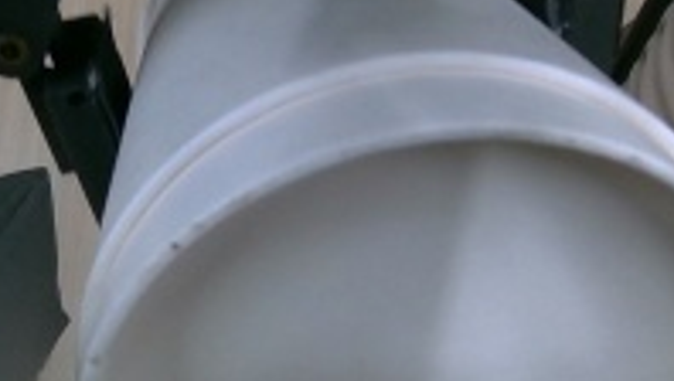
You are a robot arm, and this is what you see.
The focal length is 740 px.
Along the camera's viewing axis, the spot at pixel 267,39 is 67 mm out.
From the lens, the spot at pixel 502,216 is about 66 mm away.
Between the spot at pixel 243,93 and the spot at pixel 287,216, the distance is 11 mm.
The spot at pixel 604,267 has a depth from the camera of 68 mm.
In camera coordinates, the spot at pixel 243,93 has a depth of 60 mm.
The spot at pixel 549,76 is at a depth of 59 mm.
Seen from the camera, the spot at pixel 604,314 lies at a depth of 70 mm.
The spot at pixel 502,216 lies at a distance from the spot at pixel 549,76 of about 13 mm.
